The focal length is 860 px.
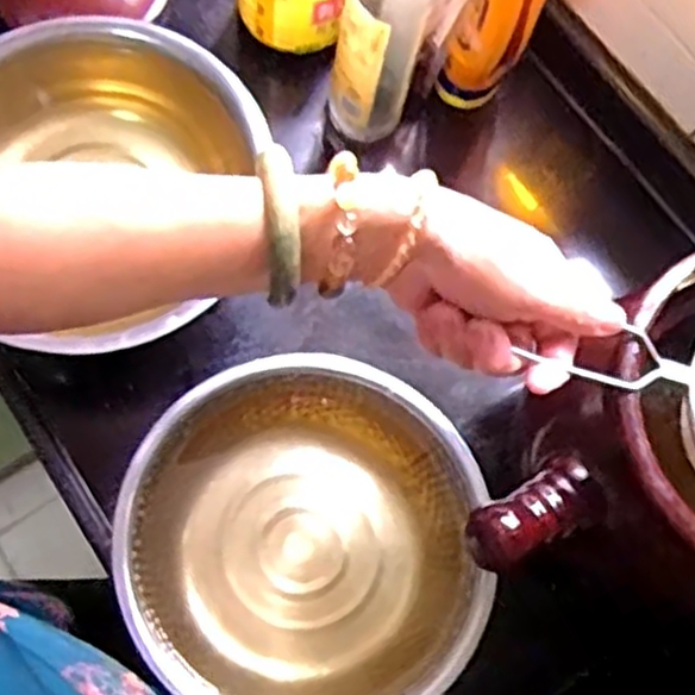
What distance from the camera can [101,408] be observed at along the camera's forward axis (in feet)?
2.300

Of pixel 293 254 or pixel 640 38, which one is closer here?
pixel 293 254

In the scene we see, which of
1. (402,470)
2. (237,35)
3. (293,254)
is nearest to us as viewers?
(293,254)

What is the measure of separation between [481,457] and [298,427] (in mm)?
147

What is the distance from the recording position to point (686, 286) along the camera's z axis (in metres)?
0.489

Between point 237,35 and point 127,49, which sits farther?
point 237,35

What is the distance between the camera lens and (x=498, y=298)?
41.2 centimetres

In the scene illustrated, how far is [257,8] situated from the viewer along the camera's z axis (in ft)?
2.289

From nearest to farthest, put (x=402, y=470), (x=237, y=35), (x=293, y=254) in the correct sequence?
(x=293, y=254) → (x=402, y=470) → (x=237, y=35)

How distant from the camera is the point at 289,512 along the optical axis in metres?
0.618

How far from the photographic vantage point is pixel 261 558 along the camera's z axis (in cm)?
60.5

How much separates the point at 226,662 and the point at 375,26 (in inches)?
17.44

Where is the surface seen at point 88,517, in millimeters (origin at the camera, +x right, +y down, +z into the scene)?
(-192, 126, 619)

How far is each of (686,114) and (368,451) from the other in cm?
36.3

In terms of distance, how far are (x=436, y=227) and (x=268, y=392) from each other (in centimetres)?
23.6

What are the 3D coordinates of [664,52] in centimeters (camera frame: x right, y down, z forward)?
(23.6, -22.2, 68.8)

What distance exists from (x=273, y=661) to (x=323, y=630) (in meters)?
0.042

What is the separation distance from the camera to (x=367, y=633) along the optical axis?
59.5 cm

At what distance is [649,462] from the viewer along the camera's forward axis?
0.444 m

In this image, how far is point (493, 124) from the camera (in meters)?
0.778

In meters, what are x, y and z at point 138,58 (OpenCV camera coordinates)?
(-0.163, -0.223, 0.658)

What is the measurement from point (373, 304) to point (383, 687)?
11.61 inches
